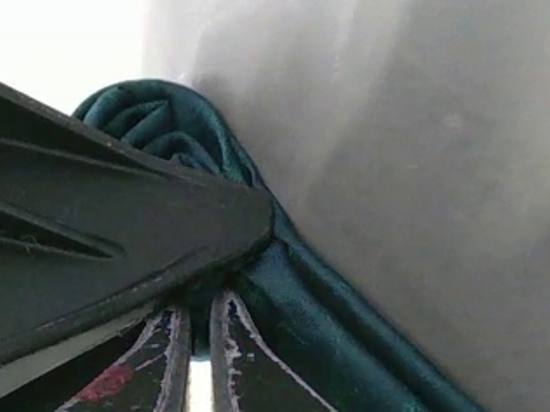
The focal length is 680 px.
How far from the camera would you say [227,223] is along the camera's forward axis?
0.458ft

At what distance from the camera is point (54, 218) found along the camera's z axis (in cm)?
12.7

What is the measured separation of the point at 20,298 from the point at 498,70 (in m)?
0.085

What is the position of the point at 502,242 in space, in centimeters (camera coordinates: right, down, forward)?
(3.4, 0.6, 10.6)

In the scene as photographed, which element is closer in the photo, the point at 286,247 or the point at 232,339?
the point at 232,339

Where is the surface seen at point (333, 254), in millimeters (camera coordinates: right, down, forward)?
(11, 10, 137)

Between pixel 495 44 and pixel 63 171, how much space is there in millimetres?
83

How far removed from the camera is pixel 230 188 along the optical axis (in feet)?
0.469

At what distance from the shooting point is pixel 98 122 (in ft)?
0.525

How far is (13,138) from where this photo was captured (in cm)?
13.2

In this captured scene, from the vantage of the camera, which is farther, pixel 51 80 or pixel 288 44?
pixel 51 80

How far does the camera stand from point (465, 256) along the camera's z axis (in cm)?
11.2

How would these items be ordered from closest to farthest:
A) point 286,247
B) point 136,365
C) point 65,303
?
point 136,365, point 65,303, point 286,247

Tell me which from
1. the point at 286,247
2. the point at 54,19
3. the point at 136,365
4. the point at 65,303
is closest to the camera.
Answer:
the point at 136,365

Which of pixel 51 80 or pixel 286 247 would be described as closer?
pixel 286 247

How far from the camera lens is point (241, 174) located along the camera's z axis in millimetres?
148

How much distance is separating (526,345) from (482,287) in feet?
0.035

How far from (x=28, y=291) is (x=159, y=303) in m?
0.025

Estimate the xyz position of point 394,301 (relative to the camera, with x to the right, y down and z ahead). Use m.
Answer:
(0.022, 0.018, 0.127)

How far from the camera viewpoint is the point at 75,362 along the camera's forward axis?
13.2 cm

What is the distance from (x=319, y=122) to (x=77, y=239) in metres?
0.050

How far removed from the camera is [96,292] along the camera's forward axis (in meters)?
0.121
